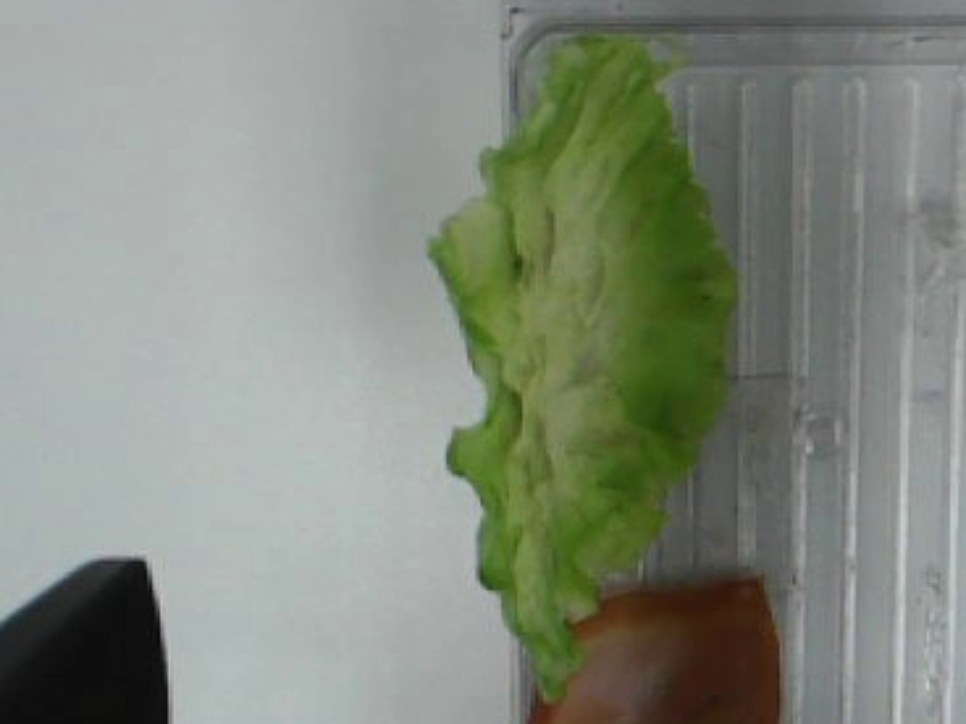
tcp to the lettuce leaf along the approach axis, how far
Measure in metres. About 0.128 metres
Where does the bacon seen at [673, 699] lie vertically with respect to the gripper's line of approach, according to the wrist camera (metres)? 0.107 metres down
Q: lateral offset of the bacon seen at [673, 699] from the end effector's fingertips. Measure in metres. 0.021 metres right
Sideways move to line up with the lettuce leaf, please. Measure in metres. 0.002 metres right
please estimate depth for the bacon seen at [673, 699]
Measure in metres. About 0.280 metres
